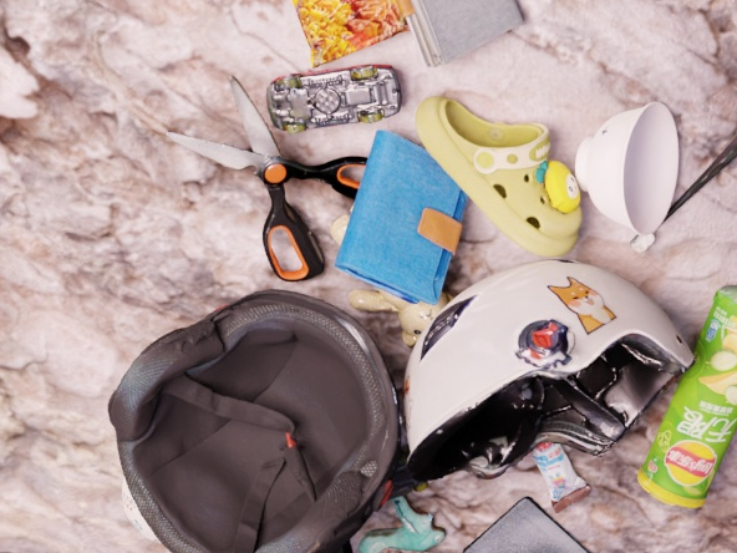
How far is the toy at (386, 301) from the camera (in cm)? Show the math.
Opposite edges: (340, 215), (411, 347)
Actual size parallel to the image plane ≈ 13.8 cm
Size in the image = √((411 − 340)² + (347 − 215)²) = 150 px
Focal length ≈ 1140 px
Distance from the camera = focal length × actual size / size in the image = 1140 × 13.8 / 150 = 104.9 cm
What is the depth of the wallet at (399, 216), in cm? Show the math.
Opposite edges: (424, 149), (377, 289)
Actual size parallel to the image plane ≈ 13.1 cm
Size in the image = √((424 − 377)² + (289 − 149)²) = 148 px
Distance from the camera = focal length × actual size / size in the image = 1140 × 13.1 / 148 = 100.9 cm
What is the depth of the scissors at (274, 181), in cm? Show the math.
Opposite edges: (172, 131), (296, 281)
Actual size parallel to the image plane ≈ 17.3 cm
Size in the image = √((296 − 172)² + (281 − 131)²) = 195 px
Distance from the camera = focal length × actual size / size in the image = 1140 × 17.3 / 195 = 101.1 cm
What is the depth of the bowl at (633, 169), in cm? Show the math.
Opposite edges: (648, 103), (648, 236)
Actual size parallel to the image plane ≈ 11.9 cm
Size in the image = 236 − 103 = 133 px
Distance from the camera = focal length × actual size / size in the image = 1140 × 11.9 / 133 = 102.0 cm
